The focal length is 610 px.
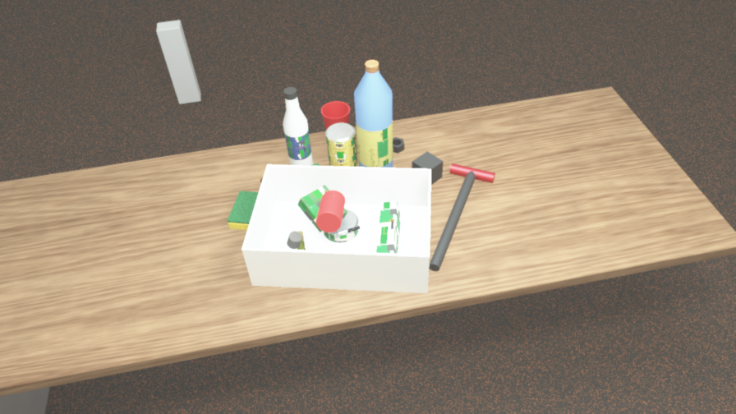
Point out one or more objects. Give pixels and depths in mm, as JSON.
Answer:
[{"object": "hammer", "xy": [457, 209], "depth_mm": 1425}, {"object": "cylinder", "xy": [331, 211], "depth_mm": 1268}, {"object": "box", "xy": [388, 228], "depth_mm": 1347}, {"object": "bottle", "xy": [374, 119], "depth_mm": 1410}]

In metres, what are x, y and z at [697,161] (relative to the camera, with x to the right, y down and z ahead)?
(1.403, -0.194, 2.588)

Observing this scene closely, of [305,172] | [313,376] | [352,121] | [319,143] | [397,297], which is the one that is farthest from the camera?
[352,121]

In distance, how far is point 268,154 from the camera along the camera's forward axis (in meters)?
1.633

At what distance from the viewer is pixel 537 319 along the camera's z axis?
2.067m

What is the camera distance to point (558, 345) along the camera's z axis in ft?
6.539

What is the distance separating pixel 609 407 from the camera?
72.38 inches

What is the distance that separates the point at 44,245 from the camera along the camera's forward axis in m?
1.432

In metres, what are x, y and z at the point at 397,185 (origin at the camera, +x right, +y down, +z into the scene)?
(0.068, -0.051, 1.425)

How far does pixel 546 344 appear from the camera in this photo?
199.7 centimetres

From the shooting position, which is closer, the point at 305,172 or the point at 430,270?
the point at 430,270

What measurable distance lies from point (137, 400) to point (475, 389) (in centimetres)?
106.0

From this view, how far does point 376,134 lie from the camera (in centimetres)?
144.1

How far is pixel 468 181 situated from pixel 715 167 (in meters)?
1.619

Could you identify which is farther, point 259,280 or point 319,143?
point 319,143

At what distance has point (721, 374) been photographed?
6.224 feet

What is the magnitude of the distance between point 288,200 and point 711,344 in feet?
4.822

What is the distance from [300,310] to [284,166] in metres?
0.346
